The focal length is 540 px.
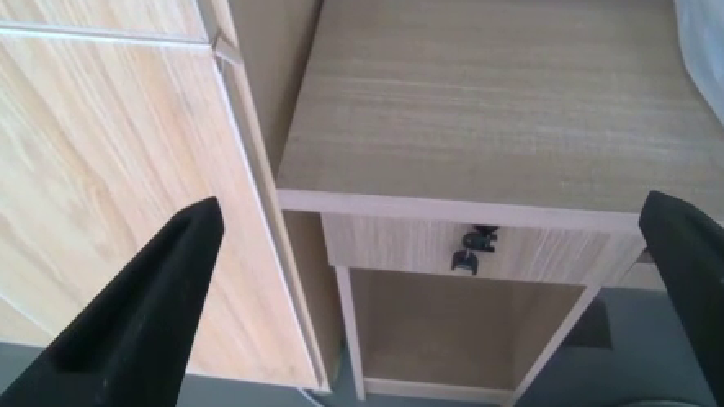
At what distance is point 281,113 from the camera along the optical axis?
1.607 ft

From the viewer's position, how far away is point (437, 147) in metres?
0.447

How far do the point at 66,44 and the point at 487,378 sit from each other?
2.586ft

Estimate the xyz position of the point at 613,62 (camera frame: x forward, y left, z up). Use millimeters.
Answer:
(508, -232, 129)

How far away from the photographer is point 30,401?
2.97 inches

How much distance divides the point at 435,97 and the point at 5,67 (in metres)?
0.328

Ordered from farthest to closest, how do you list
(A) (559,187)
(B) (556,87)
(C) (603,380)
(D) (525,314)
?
(C) (603,380) > (D) (525,314) > (B) (556,87) > (A) (559,187)

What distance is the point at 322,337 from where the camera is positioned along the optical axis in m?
0.815

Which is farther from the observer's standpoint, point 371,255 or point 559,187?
point 371,255

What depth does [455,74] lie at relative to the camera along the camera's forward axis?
49.9 centimetres

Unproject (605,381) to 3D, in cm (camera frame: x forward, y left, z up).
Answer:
(102.4, -46.9, -34.5)

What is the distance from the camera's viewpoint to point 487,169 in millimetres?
433

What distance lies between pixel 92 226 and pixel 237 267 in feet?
0.502

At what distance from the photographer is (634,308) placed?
111.6cm

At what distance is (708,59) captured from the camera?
45.2 centimetres

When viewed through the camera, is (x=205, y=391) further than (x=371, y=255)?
Yes

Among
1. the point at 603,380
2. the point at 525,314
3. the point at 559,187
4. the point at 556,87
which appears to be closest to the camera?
the point at 559,187

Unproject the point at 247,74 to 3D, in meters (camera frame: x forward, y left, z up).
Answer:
(0.399, 0.082, 0.091)

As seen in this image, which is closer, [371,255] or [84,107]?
[84,107]

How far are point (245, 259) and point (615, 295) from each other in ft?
2.876

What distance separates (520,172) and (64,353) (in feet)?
1.273

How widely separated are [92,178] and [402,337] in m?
0.610

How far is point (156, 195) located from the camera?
50.8cm
